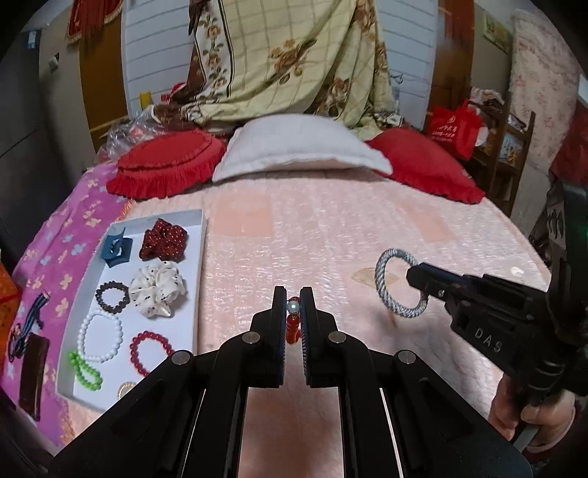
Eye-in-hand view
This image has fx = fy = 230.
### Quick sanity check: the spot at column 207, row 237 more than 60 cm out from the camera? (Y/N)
N.

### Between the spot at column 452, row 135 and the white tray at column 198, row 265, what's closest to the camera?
The white tray at column 198, row 265.

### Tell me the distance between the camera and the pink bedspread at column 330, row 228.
40.0 cm.

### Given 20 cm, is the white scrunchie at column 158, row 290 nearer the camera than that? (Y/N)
N.

